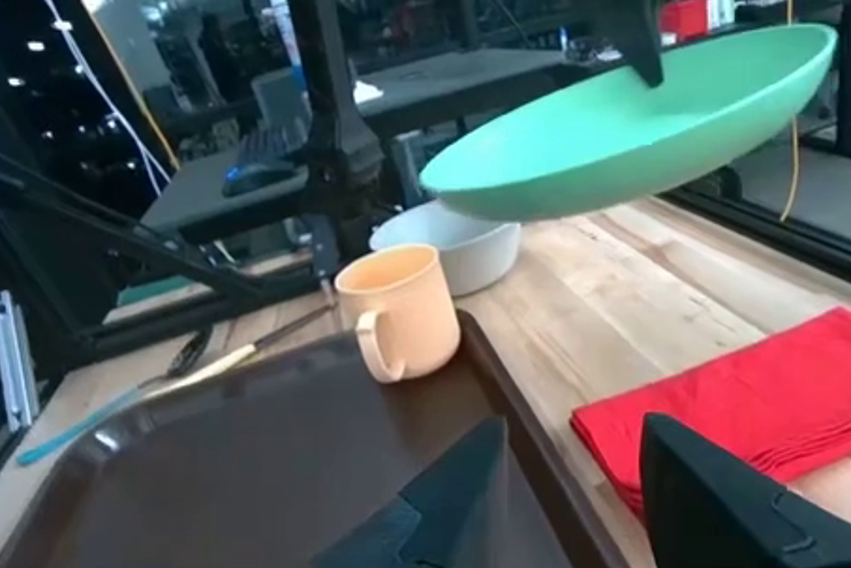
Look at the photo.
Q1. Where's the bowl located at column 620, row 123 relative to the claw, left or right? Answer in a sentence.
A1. Aligning the TCP with the bowl located at column 620, row 123 requires a shift to the right.

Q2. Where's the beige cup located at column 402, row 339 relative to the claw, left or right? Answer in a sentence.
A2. Aligning the TCP with the beige cup located at column 402, row 339 requires a shift to the left.

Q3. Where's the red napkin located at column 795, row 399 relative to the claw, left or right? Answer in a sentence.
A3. Aligning the TCP with the red napkin located at column 795, row 399 requires a shift to the right.

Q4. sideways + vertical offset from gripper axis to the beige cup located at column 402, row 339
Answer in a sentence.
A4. The sideways and vertical offset from the gripper's axis to the beige cup located at column 402, row 339 is 98 mm left and 115 mm down.

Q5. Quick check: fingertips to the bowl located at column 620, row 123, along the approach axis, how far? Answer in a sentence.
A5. Along where the gripper points, the separation between its tips and the bowl located at column 620, row 123 is 390 mm.

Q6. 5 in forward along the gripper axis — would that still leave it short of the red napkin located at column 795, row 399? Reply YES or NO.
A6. YES

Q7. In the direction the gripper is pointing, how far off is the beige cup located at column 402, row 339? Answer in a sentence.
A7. Along the tool axis, the beige cup located at column 402, row 339 sits beyond the tool tip by 349 mm.

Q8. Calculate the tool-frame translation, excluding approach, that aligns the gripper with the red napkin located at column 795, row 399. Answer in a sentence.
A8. The sideways and vertical offset from the gripper's axis to the red napkin located at column 795, row 399 is 163 mm right and 113 mm down.

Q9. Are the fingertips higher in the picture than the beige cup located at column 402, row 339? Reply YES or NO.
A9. NO.

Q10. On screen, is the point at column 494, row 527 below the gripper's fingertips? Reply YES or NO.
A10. YES.

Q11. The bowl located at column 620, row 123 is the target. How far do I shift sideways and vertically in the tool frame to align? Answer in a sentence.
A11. The in-plane displacement from the gripper axis to the bowl located at column 620, row 123 amounts to 69 mm right and 44 mm up.

